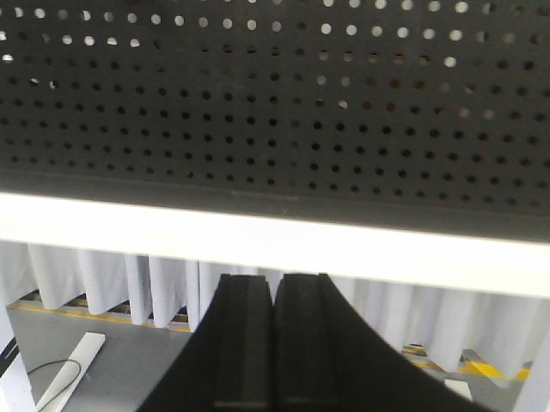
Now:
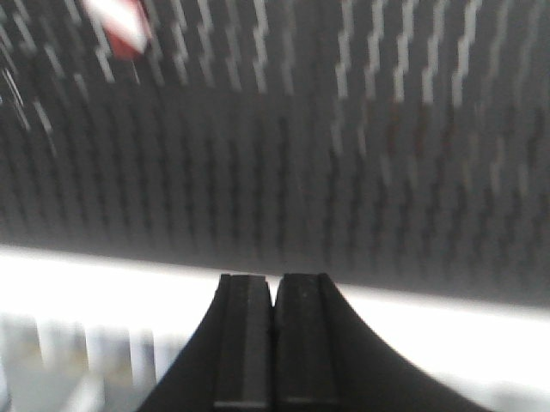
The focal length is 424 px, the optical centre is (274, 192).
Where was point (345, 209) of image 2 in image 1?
[331, 155]
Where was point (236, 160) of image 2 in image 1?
[232, 110]
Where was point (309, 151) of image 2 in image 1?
[299, 102]
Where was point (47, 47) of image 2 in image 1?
out of view
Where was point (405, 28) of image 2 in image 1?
out of view
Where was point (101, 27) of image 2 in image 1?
out of view
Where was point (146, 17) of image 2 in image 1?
out of view
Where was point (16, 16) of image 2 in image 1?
out of view
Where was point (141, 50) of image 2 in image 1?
out of view
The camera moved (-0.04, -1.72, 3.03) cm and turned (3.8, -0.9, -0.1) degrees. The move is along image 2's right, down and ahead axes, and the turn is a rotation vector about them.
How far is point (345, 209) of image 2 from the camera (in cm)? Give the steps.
Match in image 1: (331, 155)
Lens distortion: small
Without the rotation = (331, 155) rotated by (-3.8, 0.9, 0.1) degrees = (338, 183)
Shift in y = 183 − 209 = -26 px
Pixels from centre = 183 − 192 = -9 px
Depth = (focal length × move down − pixels from centre × move ahead) ÷ shift = (424 × (-1.72) − (-9) × 3.03) ÷ (-26) = (-729.28 − (-27.27)) ÷ (-26) = -702.01 ÷ (-26) = 27.0 cm
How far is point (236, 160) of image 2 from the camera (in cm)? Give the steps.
Match in image 1: (232, 110)
Lens distortion: small
Without the rotation = (232, 110) rotated by (-3.8, 0.9, 0.1) degrees = (239, 139)
Shift in y = 139 − 160 = -21 px
Pixels from centre = 139 − 192 = -53 px
Depth = (focal length × move down − pixels from centre × move ahead) ÷ shift = (424 × (-1.72) − (-53) × 3.03) ÷ (-21) = (-729.28 − (-160.59)) ÷ (-21) = -568.69 ÷ (-21) = 27.1 cm
